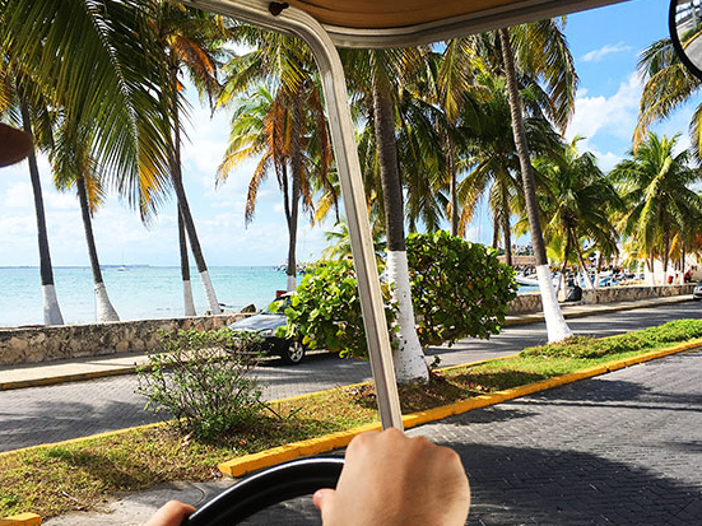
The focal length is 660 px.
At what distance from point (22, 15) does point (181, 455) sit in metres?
4.16

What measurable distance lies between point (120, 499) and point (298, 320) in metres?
3.93

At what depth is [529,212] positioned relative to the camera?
47.0 feet

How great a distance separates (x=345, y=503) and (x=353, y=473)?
0.13ft

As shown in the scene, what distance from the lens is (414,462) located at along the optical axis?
83 cm

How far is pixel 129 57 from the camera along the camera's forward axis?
5.86 meters

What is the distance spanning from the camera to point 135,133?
228 inches

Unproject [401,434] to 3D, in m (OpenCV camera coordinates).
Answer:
(0.07, 0.23, 0.88)

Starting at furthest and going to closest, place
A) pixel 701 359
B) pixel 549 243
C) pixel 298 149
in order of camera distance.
pixel 549 243, pixel 298 149, pixel 701 359

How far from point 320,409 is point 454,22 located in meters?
6.81

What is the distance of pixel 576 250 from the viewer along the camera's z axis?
4248 cm

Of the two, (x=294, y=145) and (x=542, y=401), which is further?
(x=294, y=145)

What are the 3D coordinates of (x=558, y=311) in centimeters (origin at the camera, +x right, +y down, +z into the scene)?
(452, 106, 1434)

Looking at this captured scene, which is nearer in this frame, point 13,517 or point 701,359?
point 13,517

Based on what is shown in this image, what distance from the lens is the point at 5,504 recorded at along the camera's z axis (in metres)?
5.22

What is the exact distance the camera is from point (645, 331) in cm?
1646

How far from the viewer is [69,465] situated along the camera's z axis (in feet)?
20.6

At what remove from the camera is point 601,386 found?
10.6 meters

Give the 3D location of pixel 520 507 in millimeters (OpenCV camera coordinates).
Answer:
(1316, 1900, 5072)

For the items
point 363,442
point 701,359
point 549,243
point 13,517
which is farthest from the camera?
point 549,243

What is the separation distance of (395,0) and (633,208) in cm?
4539

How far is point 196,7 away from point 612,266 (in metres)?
78.8

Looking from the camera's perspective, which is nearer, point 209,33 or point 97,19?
point 97,19
